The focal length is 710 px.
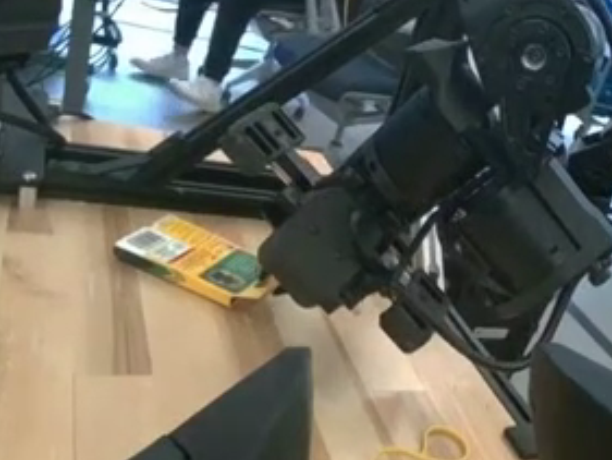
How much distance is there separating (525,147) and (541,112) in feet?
0.062

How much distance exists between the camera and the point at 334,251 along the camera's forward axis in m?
0.389

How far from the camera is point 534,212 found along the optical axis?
0.361 metres

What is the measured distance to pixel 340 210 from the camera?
1.292 feet

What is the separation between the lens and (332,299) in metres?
0.388

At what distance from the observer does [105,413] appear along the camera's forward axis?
0.382 meters

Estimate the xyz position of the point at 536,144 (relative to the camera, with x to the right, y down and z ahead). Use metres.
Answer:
(0.115, -0.042, 0.343)

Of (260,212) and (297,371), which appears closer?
(297,371)

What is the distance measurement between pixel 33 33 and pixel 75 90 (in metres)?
1.690

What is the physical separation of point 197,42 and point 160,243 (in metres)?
3.090

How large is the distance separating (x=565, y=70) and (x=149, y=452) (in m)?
0.307

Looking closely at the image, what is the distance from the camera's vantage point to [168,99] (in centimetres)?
329.7

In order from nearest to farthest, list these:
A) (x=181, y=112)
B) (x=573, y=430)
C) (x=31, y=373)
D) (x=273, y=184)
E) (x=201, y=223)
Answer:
(x=573, y=430) < (x=31, y=373) < (x=201, y=223) < (x=273, y=184) < (x=181, y=112)

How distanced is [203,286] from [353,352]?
0.114 m

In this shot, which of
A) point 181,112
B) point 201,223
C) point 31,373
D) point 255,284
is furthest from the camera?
point 181,112

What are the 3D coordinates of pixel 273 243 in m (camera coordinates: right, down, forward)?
(-0.017, 0.008, 0.396)

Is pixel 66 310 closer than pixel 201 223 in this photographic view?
Yes

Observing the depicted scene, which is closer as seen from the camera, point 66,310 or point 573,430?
point 573,430

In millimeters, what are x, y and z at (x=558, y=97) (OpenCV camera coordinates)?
(121, -64, 331)

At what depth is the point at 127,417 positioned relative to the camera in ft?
1.261

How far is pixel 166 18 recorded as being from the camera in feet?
12.021

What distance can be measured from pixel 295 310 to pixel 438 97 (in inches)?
8.47

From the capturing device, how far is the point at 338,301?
0.389m
